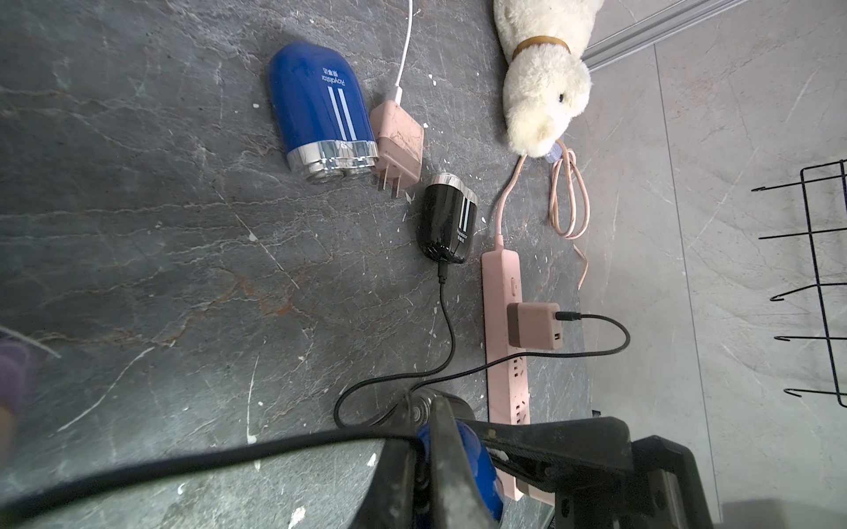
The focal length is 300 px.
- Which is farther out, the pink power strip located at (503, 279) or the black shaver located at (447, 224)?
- The pink power strip.
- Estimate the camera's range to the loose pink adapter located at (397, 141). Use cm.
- 20.7 centimeters.
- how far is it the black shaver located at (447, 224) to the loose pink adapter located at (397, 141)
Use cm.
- 7.2 centimeters.
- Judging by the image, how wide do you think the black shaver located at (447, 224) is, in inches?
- 2.0 inches.
